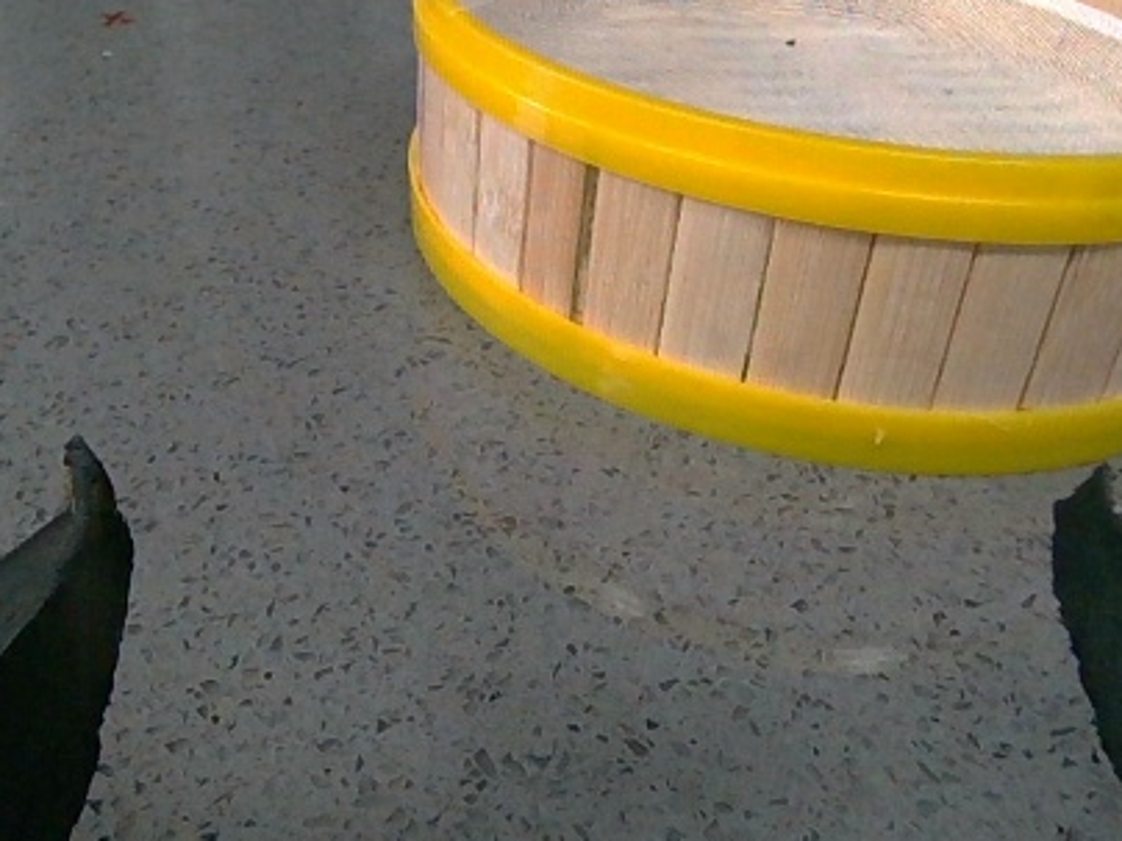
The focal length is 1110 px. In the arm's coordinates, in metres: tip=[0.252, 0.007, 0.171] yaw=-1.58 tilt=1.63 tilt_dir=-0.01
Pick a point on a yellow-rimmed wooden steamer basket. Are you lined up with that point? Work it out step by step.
Yellow-rimmed wooden steamer basket: at (876, 303)
Going straight down, the gripper lands: below the picture
Gap right in the picture ≈ 0.063 m
Gap up in the picture ≈ 0.098 m
Picture right, in the arm's axes = (cos(yaw), sin(yaw)) = (cos(-1.58), sin(-1.58)) = (-0.009, -1.000)
Picture up, in the arm's axes = (-sin(yaw), cos(yaw)) = (1.000, -0.009)
Move = gap right × picture right + gap up × picture up = 0.063 × (-0.009, -1.000) + 0.098 × (1.000, -0.009) = (0.097, -0.064) m
Target = tip + move = (0.252, 0.007) + (0.097, -0.064) = (0.349, -0.057) m
Distance to move = √(0.097² + (-0.064)²) = 0.116 m
Lined up (within 0.02 m)? 0.116 ≥ 0.02, so no
